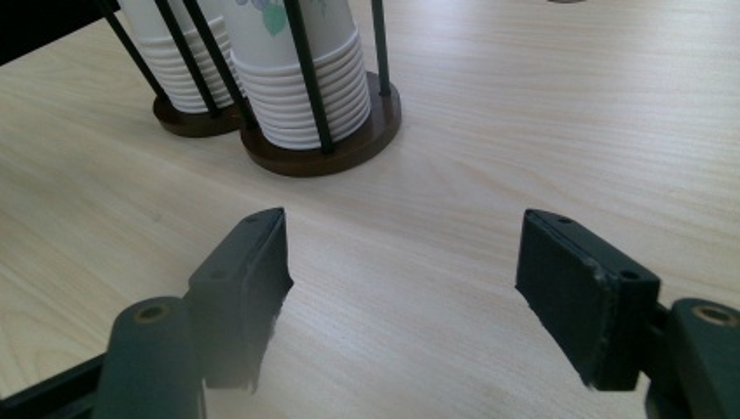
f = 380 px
In the actual world, the spot at (510, 53) is how far from the spot at (360, 51)? (Unit: millimeters) 138
In the actual world, the spot at (81, 100) is how far from the spot at (72, 145)? (Unit: millimeters) 79
In the actual world, the spot at (107, 313) is how far from the spot at (327, 20)? (Unit: millimeters) 176
From this vantage point, how far off is the spot at (327, 20)? (Unit: millimeters) 181
